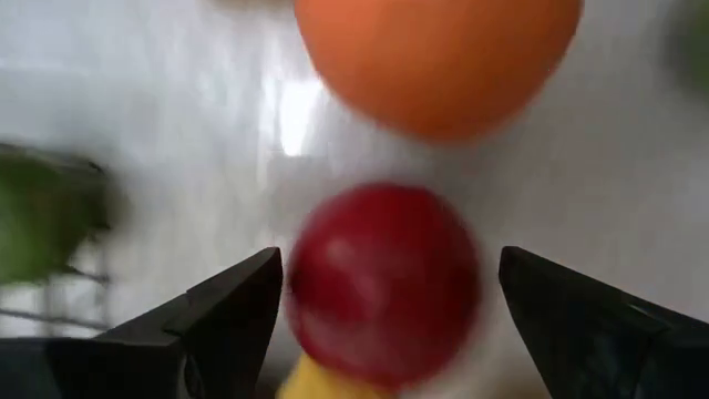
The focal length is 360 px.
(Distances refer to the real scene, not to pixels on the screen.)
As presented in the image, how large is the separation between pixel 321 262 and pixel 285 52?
0.289 ft

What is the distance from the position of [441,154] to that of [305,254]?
0.07 metres

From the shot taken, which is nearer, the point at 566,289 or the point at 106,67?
the point at 566,289

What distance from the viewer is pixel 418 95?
3.49 inches

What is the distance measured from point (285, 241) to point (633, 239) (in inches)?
5.96

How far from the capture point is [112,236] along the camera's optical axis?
6.39 inches

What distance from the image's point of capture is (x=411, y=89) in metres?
0.09

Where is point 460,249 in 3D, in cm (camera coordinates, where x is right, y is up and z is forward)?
(3.2, -1.5, 11.2)

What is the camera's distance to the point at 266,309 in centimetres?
9.3

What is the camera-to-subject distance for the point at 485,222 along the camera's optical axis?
155mm

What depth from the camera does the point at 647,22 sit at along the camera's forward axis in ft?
0.45

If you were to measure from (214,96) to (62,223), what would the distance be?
0.07m

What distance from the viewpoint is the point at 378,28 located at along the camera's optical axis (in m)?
0.08

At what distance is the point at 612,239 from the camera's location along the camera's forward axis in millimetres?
154

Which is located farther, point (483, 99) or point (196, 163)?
point (196, 163)

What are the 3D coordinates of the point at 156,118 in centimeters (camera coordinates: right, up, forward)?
(-8.5, 3.6, 15.1)

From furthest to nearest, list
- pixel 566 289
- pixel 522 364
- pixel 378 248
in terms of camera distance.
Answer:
pixel 522 364 > pixel 378 248 > pixel 566 289

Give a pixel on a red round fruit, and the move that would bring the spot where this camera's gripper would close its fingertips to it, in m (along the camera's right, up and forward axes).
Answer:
[381, 282], offset (-0.003, -0.004, -0.006)
